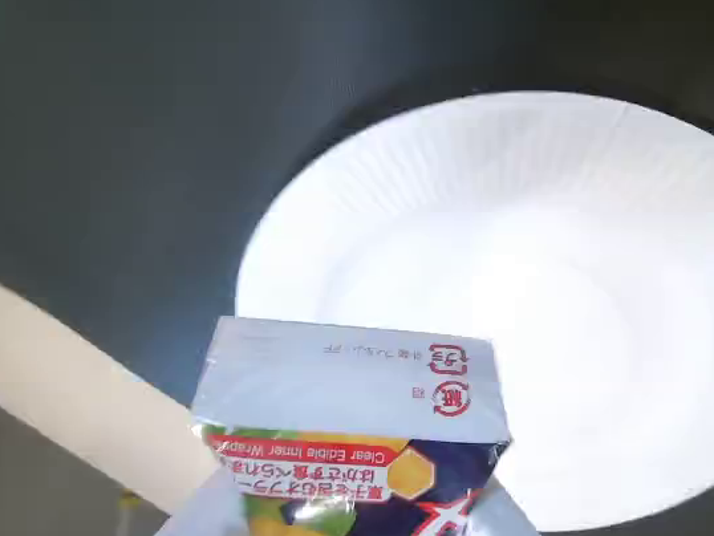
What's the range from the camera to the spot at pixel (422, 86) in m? 0.113 m
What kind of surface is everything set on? It is a plain, dark surface with a pale edge at the lower left.
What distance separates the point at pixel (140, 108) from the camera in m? 0.126 m
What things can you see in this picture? A small printed box and a white plate.
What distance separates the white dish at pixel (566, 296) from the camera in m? 0.139 m
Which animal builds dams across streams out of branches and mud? Beavers build dams out of branches and mud.
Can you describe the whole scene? A small box with Japanese and English printing is held at the bottom of the view, with its text upside down. Behind it is a round white plate with a ridged rim, resting on a dark surface. A pale strip runs diagonally across the lower left corner.
